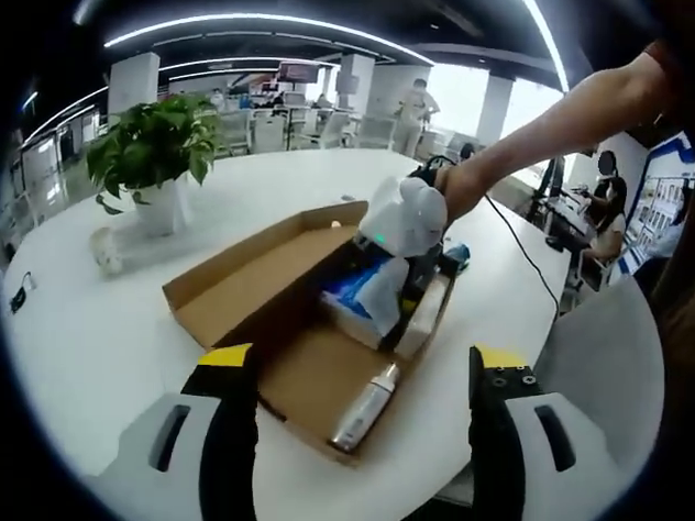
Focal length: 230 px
The distance between the lens and the small bottle located at x=364, y=408 is 0.199 m.
From where the picture was taken, the spot at x=350, y=259 is about 0.336 m away.
From the viewpoint of this photo, the spot at x=190, y=126 is 0.338 m away.
